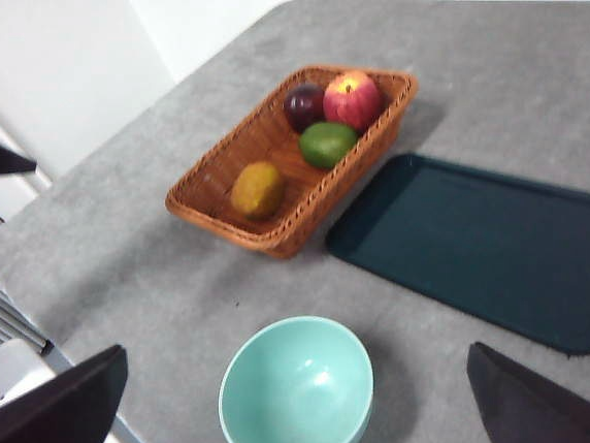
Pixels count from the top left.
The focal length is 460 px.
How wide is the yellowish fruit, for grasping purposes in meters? Roughly 0.056 m
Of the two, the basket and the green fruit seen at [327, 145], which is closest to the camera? The basket
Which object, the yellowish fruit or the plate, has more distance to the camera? The yellowish fruit
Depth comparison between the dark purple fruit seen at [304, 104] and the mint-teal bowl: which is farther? The dark purple fruit
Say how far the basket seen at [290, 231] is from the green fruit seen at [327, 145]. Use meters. Roughly 0.132 m
